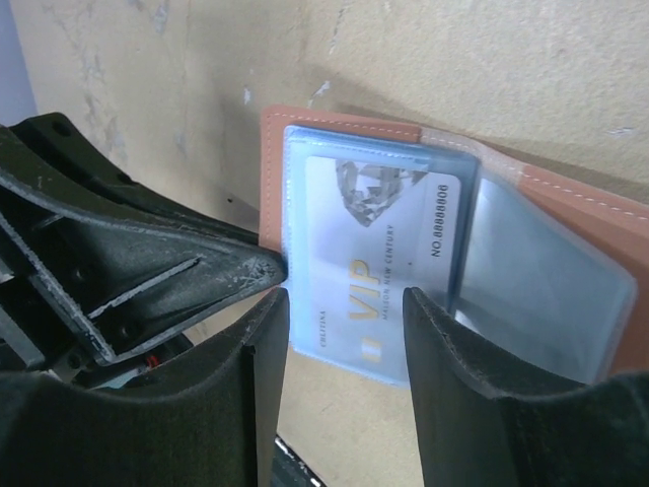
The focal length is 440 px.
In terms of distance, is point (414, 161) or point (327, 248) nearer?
point (414, 161)

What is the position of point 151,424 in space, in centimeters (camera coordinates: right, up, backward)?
(-1.9, -2.0, -4.8)

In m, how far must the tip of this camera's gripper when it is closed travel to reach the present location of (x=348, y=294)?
0.016

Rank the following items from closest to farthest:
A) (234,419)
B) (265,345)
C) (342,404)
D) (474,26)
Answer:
(234,419) < (265,345) < (474,26) < (342,404)

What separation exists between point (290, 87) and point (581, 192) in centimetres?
12.4

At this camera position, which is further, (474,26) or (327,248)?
(327,248)

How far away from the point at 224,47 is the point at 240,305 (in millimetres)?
157

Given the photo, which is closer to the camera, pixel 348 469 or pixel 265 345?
pixel 265 345

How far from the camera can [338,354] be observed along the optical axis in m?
0.178

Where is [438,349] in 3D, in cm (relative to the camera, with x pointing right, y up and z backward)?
(2.4, -2.2, -9.0)

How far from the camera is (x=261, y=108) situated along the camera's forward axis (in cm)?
21.0

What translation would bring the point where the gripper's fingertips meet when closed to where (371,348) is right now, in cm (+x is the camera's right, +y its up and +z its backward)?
(1.1, -2.3, -2.0)

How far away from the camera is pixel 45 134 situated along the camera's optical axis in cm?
18.5

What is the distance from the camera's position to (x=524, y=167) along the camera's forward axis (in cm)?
12.6

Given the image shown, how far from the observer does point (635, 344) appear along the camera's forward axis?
11.6 centimetres

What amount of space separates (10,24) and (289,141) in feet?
1.688

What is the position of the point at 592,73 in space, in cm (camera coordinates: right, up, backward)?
(6.7, 4.3, -10.6)

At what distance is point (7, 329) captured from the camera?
17.0cm

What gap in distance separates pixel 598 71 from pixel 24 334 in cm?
20.7

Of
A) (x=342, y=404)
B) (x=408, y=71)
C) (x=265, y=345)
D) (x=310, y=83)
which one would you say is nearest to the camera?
(x=265, y=345)

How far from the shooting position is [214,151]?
0.832 ft

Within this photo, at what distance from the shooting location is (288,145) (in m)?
0.152

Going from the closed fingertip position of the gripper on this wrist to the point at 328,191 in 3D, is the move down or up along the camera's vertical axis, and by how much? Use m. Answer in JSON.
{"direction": "up", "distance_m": 0.036}

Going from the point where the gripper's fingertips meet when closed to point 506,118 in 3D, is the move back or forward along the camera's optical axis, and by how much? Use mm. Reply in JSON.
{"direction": "back", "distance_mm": 23}

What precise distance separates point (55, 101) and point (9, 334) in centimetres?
36.4

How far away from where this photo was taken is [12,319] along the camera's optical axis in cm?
16.9

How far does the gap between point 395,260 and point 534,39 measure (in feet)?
0.251
